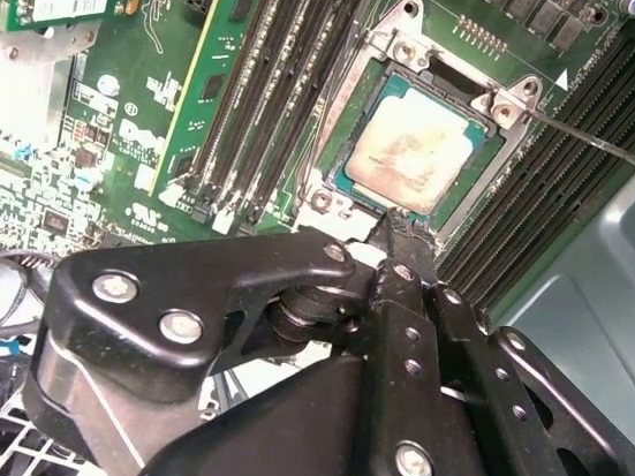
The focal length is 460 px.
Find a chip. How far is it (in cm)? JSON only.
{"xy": [416, 150], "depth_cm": 18.7}
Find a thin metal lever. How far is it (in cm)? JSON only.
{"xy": [599, 144], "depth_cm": 18.8}
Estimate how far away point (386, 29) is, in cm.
16.9
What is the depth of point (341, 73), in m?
0.178
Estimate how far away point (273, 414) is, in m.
0.066
